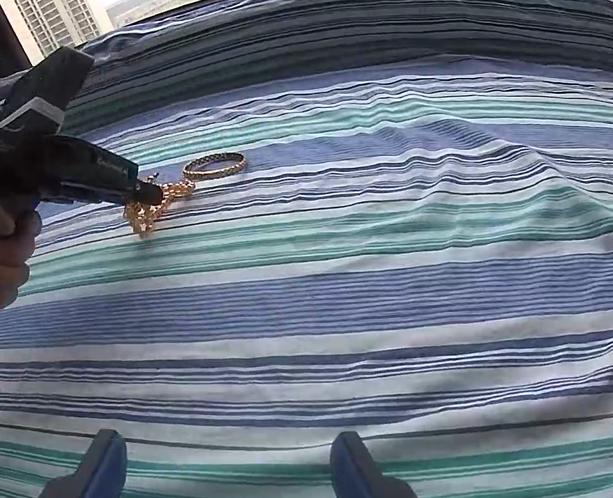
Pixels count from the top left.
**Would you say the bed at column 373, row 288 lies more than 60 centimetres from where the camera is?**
no

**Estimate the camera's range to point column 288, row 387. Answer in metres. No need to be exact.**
0.23

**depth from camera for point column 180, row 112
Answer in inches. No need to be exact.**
23

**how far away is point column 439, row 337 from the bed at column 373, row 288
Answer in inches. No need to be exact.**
2

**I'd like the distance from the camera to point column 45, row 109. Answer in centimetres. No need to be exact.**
23

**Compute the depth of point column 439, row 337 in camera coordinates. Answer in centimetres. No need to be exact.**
24

